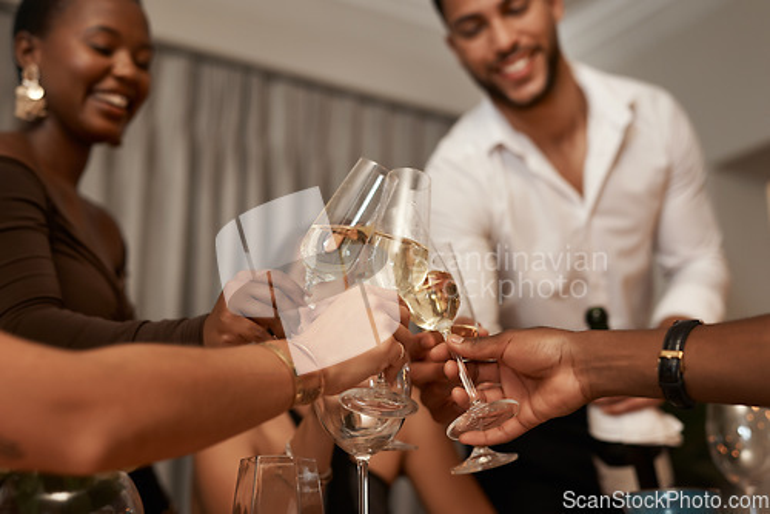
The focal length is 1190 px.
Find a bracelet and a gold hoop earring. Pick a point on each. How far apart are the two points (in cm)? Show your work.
Bracelet: at (675, 363), depth ≈ 107.3 cm
Gold hoop earring: at (30, 96), depth ≈ 133.3 cm
Offset in the image plane ≈ 71.2 cm
Depth offset = 133.3 - 107.3 = 26.0 cm
Straight-line distance = sqrt(offset in the image plane^2 + depth offset^2) = sqrt(71.2^2 + 26.0^2) = 75.8 cm
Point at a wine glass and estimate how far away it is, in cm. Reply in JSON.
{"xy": [396, 270], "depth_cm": 104.4}
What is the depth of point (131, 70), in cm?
137.7
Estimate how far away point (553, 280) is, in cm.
164.7
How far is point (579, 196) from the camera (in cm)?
176.1
